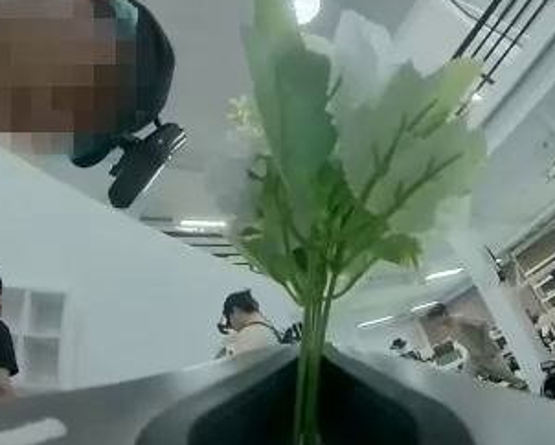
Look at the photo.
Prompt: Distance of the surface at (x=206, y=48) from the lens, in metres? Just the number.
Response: 4.27

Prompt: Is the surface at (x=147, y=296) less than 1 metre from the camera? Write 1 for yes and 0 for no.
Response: 0

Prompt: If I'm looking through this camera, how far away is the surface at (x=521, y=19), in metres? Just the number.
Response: 1.84

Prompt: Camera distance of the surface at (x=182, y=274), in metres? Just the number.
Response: 2.37

